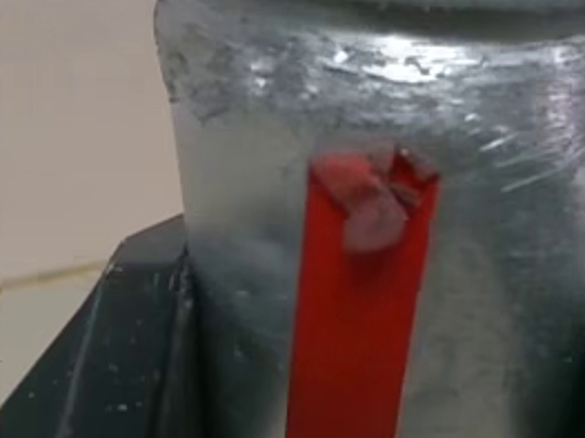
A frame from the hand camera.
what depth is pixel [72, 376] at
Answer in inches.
Looks like 2.6in.

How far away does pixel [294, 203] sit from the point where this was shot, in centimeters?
Close to 6.5cm.

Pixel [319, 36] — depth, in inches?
It's about 2.4in away.

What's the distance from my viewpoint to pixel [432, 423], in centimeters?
Roughly 7.2cm.

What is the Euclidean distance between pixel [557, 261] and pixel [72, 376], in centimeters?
Estimated: 3.8cm.

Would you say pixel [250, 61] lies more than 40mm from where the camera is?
Yes

